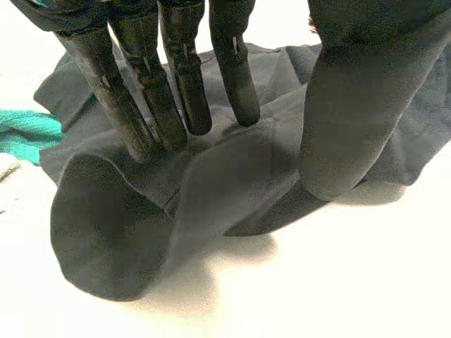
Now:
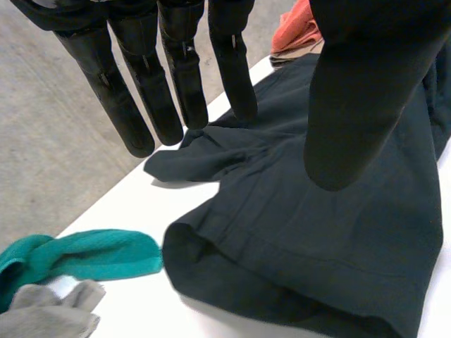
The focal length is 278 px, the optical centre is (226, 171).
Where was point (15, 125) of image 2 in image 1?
out of view
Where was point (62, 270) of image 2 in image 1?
[2, 145]
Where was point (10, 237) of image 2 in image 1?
out of view
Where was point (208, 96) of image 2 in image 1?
hidden
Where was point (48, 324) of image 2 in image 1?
out of view
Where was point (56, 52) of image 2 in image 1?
out of view
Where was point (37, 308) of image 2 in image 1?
out of view
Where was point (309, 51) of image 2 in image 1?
hidden
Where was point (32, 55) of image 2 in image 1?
out of view
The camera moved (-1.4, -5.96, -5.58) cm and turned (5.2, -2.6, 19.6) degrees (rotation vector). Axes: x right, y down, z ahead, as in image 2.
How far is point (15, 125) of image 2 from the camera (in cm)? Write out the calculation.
In image 1: out of view, so can't triangulate
Estimated depth: about 60.8 cm
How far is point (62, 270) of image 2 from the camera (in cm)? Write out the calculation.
In image 1: (2, 145)
Lens distortion: small
With the camera's turn undone = (2, 145) rotated by (-5.2, 2.6, -19.6) degrees = (29, 243)
Disparity in x = 29 - 62 = -33 px
Pixels from centre = 29 - 226 = -197 px
Depth = (focal length * move right - pixels from centre * move ahead) / disparity = (278 * (-1.4) - (-197) * (-5.58)) / (-33) = (-389.2 - 1099.26) / (-33) = -1488.46 / (-33) = 45.1 cm
